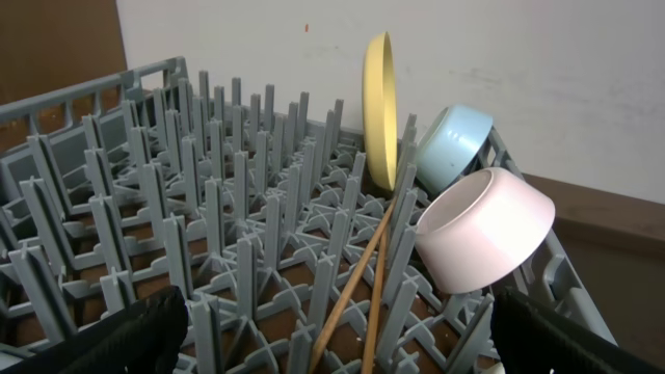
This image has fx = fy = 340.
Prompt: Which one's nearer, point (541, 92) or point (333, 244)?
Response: Closer: point (333, 244)

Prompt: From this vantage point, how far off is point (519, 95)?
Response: Close to 54.0 centimetres.

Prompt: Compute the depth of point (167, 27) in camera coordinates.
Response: The camera is 59.0 centimetres from point (167, 27).

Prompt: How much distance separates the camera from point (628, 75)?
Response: 49.6 centimetres or so.

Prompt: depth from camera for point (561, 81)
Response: Somewhere near 51.8 centimetres.

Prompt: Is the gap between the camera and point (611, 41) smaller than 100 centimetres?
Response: Yes

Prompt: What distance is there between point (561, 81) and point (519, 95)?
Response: 6.1 centimetres

